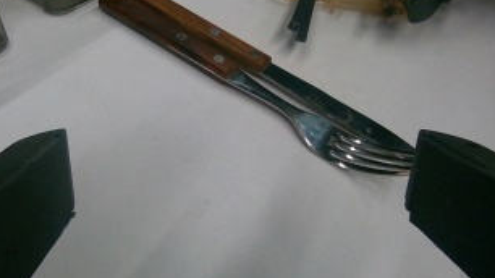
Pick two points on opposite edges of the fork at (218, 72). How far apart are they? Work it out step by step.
Real span ~ 19.2 cm
Opposite edges: (100, 6), (398, 174)
Span in the image = sqrt((398 - 100)**2 + (174 - 6)**2) = 342 px
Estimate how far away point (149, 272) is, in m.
0.130
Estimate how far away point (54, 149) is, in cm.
7.6
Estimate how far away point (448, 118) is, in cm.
20.5
